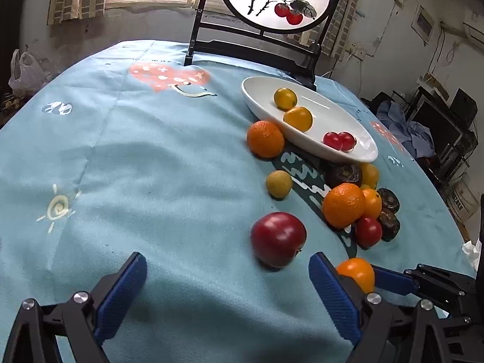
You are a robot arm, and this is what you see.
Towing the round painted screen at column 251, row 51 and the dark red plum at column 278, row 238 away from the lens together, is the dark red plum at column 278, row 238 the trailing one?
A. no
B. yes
B.
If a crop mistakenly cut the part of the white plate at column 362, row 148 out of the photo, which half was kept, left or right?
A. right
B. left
B.
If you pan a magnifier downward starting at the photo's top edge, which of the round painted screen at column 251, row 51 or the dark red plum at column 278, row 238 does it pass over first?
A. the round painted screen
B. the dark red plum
A.
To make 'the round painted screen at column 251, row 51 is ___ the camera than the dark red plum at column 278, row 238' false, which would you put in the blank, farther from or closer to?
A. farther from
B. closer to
B.
